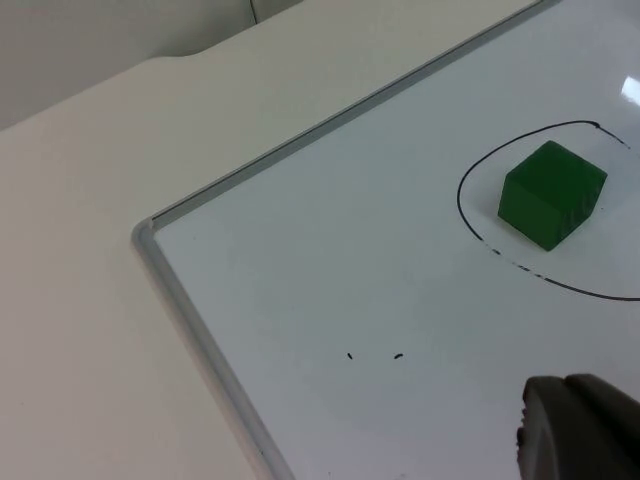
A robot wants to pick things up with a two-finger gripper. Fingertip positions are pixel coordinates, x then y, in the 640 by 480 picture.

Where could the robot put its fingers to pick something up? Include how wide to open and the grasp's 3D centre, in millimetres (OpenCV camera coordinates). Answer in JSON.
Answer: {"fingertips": [[488, 204], [610, 193]], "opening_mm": 87, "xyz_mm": [168, -39, 461]}

